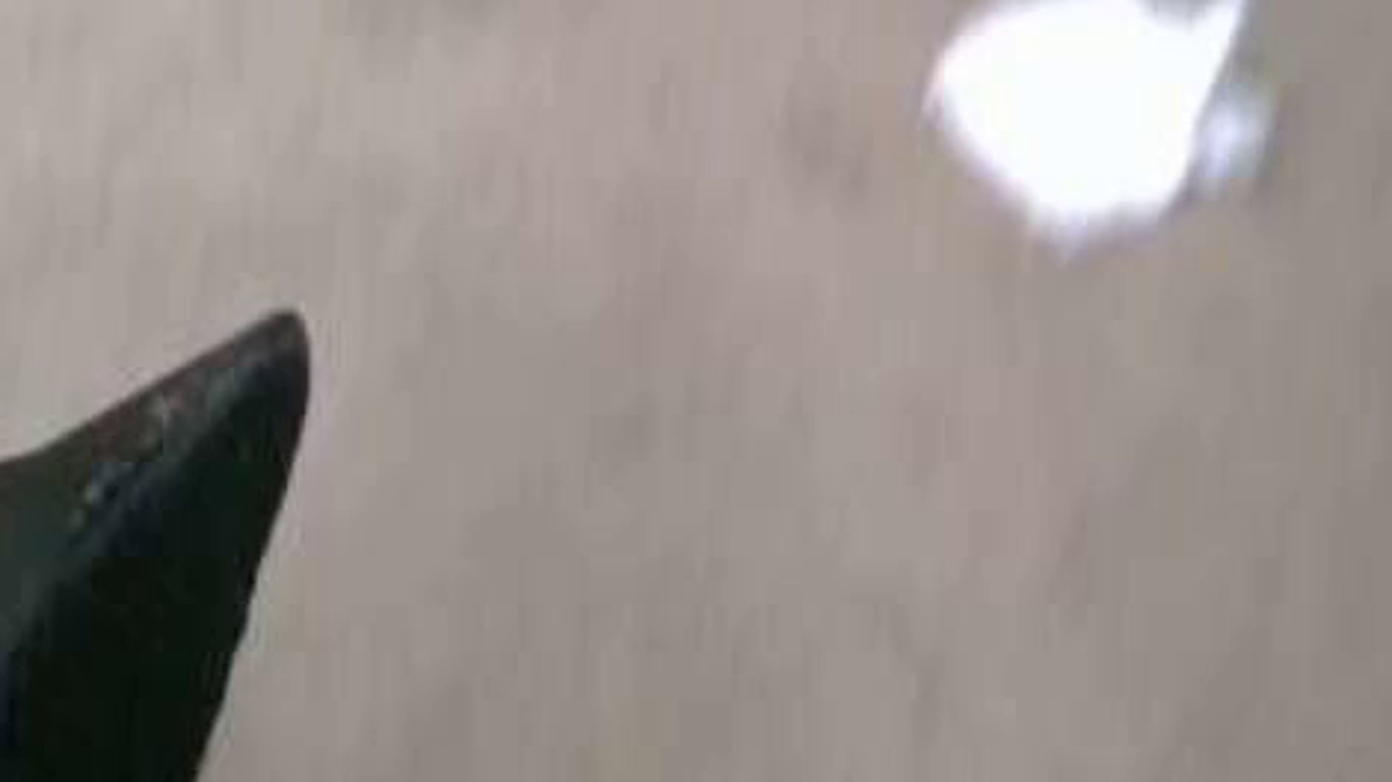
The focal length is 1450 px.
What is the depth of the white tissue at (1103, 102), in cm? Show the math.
Actual span ≈ 12.7 cm
Edges: (940, 129), (1253, 79)
Span in pixels = √((1253 - 940)² + (129 - 79)²) = 317 px
Depth = focal length · actual span / span in pixels = 1450 · 12.7 / 317 = 58.1 cm
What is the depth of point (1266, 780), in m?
0.38
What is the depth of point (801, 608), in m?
0.42
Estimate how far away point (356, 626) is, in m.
0.41
